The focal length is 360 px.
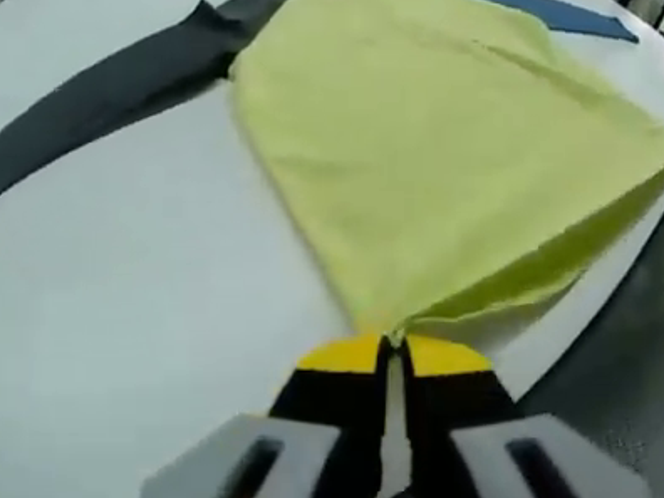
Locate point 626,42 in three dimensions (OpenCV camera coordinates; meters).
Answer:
(0.451, -0.306, 0.333)

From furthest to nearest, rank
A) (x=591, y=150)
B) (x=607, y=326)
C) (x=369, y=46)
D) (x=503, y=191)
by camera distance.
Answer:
1. (x=369, y=46)
2. (x=591, y=150)
3. (x=503, y=191)
4. (x=607, y=326)

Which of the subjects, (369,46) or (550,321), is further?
(369,46)

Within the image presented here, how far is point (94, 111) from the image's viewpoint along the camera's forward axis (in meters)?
0.224

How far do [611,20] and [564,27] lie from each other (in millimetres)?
197

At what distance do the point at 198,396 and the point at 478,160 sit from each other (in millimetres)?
202

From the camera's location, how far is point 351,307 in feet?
0.522

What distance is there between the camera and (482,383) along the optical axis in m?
0.087

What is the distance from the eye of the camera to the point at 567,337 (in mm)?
147

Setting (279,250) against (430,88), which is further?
(430,88)

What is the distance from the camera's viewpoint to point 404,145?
0.669 ft

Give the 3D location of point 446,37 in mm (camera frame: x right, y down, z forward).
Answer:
(103, -196, 274)

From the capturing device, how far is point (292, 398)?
3.47 inches

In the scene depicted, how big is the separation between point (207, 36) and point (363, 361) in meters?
0.307

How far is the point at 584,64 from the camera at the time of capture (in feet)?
0.895

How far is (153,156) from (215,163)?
4.7 centimetres

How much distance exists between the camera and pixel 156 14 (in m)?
0.308

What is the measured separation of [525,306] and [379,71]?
7.73 inches

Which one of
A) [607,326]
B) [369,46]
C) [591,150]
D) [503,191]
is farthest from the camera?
[369,46]

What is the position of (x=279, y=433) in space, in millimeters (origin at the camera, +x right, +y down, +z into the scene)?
(-13, 42, 71)

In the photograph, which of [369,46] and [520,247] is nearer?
[520,247]

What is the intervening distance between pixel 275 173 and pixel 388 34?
0.184 m

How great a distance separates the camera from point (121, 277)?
6.44 inches
